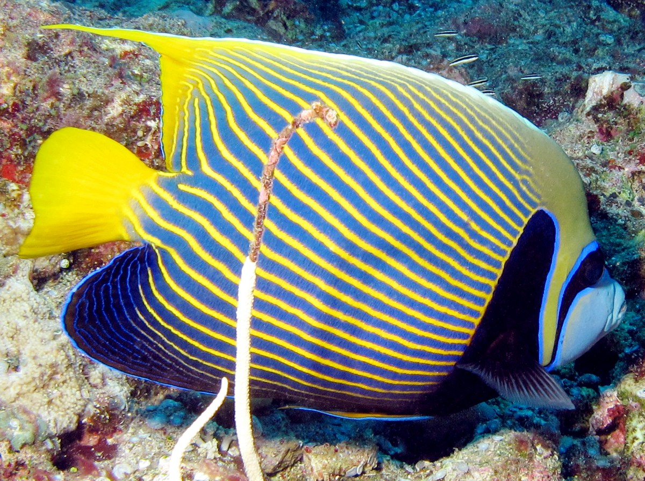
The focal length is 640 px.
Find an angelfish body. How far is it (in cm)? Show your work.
Pixel: (345, 238)
Edges: (34, 188), (621, 292)
Size in pixels = sqrt((621 - 34)**2 + (292 - 188)**2) = 596 px
Real size ~ 31.0 cm
Distance from the camera = focal length * real size / size in pixels = 640 * 31.0 / 596 = 33.3 cm
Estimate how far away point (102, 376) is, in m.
0.475
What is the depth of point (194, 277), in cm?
31.7
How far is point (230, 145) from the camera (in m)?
0.317
